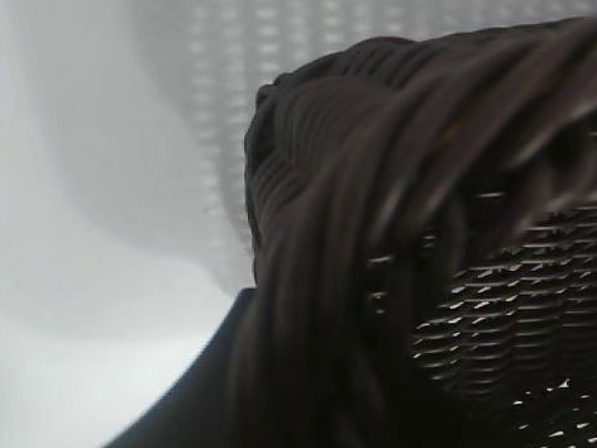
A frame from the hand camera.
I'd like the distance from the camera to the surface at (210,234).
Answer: It's 237 mm away.
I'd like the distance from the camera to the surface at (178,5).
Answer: It's 198 mm away.
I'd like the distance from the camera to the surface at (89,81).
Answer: It's 202 mm away.
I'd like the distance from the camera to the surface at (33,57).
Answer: It's 197 mm away.
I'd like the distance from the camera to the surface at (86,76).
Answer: It's 201 mm away.
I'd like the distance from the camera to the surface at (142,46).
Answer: It's 201 mm away.
